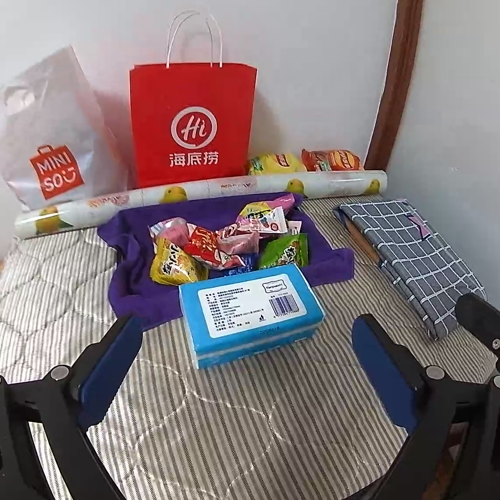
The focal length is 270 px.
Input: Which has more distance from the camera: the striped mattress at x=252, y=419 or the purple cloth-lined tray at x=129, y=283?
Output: The purple cloth-lined tray
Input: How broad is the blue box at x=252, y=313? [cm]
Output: 9.7 centimeters
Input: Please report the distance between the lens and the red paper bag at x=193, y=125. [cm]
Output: 45.4 centimeters
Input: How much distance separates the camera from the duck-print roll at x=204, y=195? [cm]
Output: 49.4 centimeters
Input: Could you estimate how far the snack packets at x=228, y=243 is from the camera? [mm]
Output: 407 millimeters
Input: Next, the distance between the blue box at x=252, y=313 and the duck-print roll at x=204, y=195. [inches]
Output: 10.8 inches
